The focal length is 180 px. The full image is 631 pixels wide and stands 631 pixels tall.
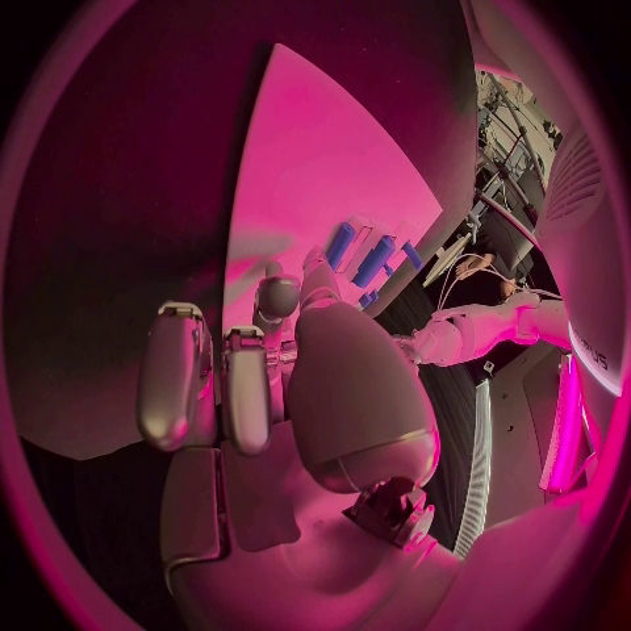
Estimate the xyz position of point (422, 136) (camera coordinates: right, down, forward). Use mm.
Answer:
(110, -141, 118)

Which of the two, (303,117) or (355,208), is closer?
(303,117)

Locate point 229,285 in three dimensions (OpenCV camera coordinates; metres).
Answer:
(-0.063, -0.018, 0.129)

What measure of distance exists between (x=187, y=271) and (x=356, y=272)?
0.596ft

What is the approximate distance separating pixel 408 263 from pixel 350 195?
424mm

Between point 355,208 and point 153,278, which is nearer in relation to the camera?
point 153,278

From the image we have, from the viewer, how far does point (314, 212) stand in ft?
0.42

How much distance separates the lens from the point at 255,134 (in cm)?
6.6

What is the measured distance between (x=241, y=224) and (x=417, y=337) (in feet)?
1.44

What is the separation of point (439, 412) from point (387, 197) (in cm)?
194.3

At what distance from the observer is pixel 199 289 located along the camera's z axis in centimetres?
11.6

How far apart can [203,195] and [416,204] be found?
0.852 feet

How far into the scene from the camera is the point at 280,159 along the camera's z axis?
0.08 meters

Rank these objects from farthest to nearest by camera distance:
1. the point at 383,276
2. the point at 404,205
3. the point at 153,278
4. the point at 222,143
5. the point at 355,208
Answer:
the point at 383,276, the point at 404,205, the point at 355,208, the point at 153,278, the point at 222,143

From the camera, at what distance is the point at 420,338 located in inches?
15.26

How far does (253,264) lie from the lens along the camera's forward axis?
129mm

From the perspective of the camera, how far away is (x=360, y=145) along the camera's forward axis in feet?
0.33

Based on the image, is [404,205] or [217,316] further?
[404,205]

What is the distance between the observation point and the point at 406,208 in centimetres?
20.3

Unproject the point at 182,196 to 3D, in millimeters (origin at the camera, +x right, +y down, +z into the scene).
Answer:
(-64, -48, 67)

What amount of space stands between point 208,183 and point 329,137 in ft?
0.24

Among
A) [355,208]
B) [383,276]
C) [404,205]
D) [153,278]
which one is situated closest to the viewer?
[153,278]

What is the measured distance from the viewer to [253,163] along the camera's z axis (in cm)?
7.6
